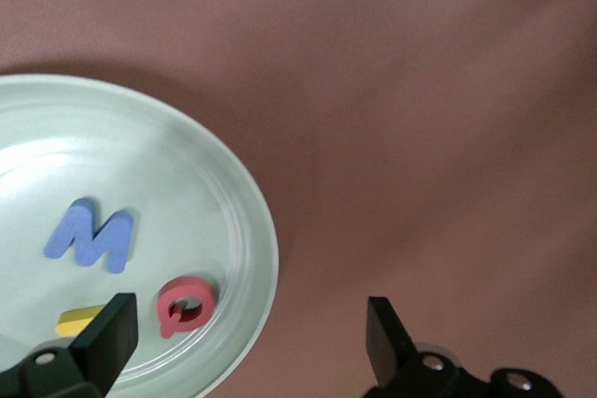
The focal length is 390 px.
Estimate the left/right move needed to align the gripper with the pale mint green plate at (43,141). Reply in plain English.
Looks like 10 cm to the left.
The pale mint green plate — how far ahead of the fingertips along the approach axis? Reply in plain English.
2 cm along the approach axis.
